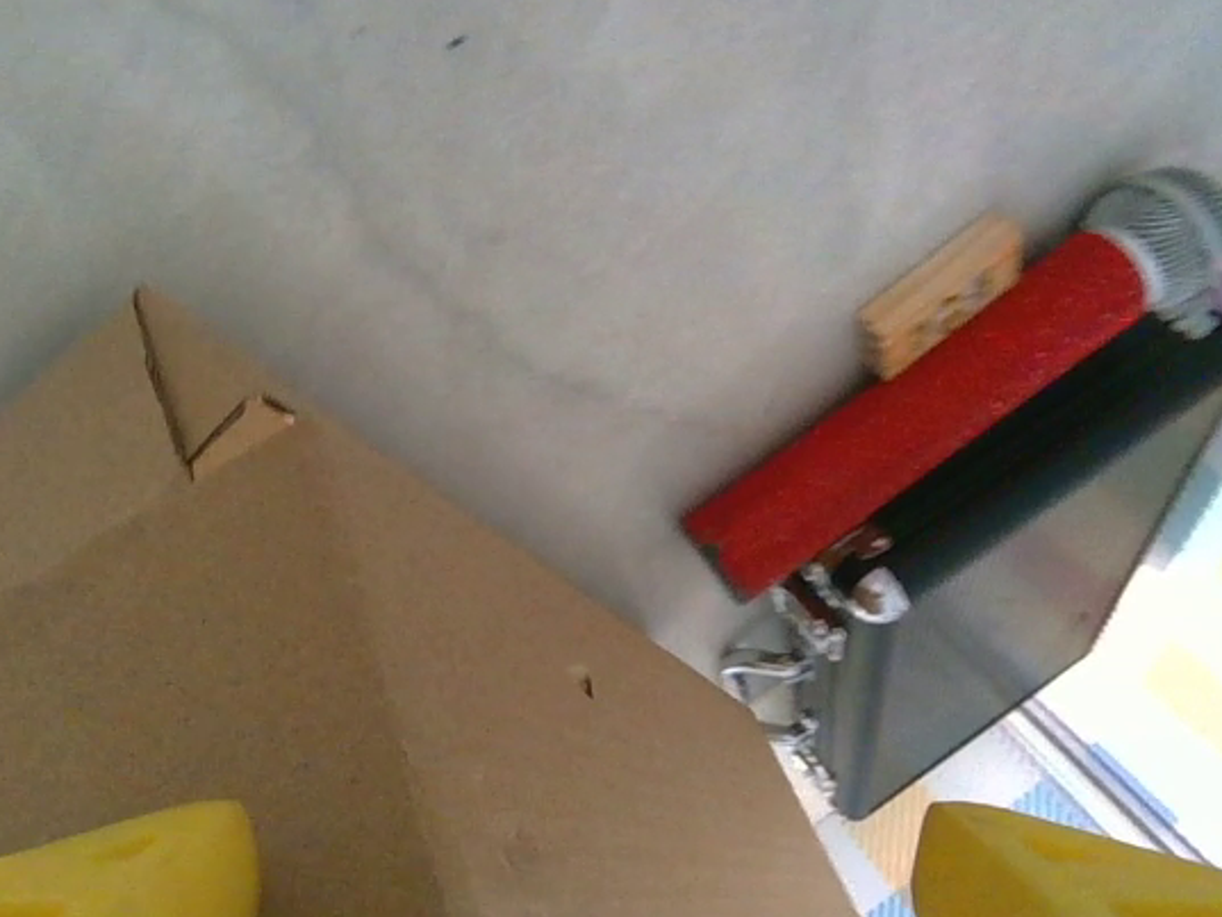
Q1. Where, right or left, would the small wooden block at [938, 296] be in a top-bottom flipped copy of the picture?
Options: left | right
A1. right

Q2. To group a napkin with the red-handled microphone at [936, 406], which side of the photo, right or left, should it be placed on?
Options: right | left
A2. right

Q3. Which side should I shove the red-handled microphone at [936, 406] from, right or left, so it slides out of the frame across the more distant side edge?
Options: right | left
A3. right

